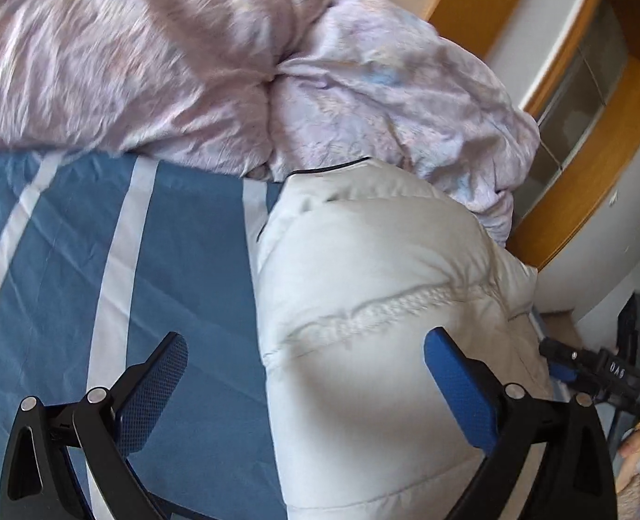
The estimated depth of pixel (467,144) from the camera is 0.372 m.
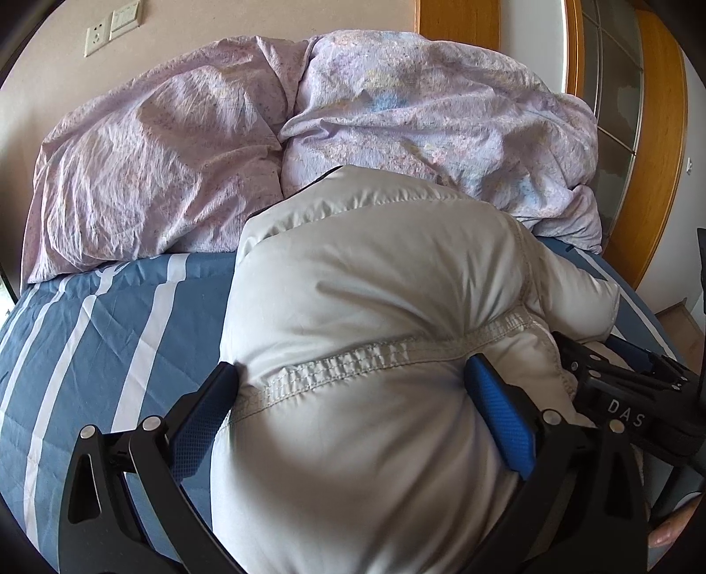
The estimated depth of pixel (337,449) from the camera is 0.076 m.
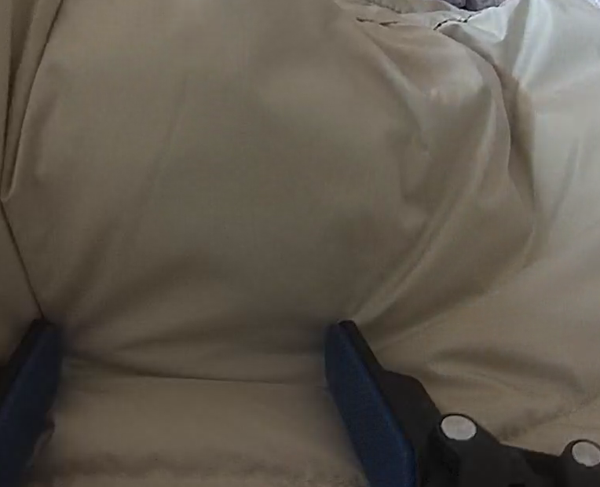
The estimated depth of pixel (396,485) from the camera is 0.074 m.
